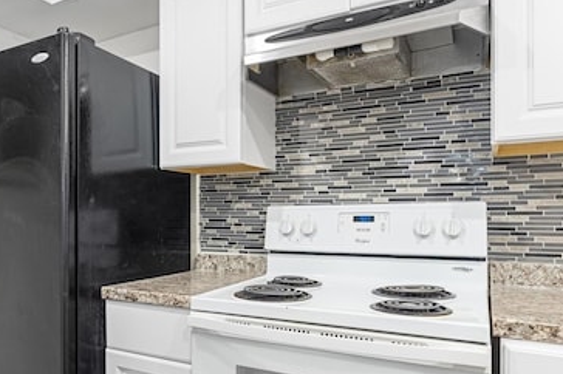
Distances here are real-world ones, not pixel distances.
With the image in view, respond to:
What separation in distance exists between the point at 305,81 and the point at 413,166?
54cm

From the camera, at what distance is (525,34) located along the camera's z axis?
1537 millimetres

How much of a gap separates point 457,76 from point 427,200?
0.44 m

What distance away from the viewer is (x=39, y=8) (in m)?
2.19

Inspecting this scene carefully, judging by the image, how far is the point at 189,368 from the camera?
149 centimetres

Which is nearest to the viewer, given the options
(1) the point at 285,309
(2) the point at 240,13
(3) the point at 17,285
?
(1) the point at 285,309

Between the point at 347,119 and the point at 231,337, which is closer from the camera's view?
the point at 231,337

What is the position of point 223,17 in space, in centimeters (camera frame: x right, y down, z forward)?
(-23, -62, 188)

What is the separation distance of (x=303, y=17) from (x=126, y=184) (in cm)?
86

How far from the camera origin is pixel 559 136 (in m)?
1.49

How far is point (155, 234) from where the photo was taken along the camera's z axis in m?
1.95

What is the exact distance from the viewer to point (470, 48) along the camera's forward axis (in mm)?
1794

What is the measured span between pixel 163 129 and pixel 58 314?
0.85 m

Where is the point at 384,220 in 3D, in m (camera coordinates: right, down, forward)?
(0.36, 0.13, 1.86)

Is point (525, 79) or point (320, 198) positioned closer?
point (525, 79)

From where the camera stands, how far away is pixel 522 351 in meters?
1.16

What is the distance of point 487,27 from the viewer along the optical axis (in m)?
1.60

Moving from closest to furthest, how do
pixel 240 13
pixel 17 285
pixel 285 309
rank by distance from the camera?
pixel 285 309 → pixel 17 285 → pixel 240 13

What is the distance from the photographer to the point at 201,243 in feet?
7.43

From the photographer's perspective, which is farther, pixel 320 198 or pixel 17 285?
pixel 320 198

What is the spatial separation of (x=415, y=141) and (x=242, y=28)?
0.76 metres

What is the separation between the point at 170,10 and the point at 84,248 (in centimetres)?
102

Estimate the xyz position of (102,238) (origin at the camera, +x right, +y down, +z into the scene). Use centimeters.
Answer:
(-63, 18, 165)
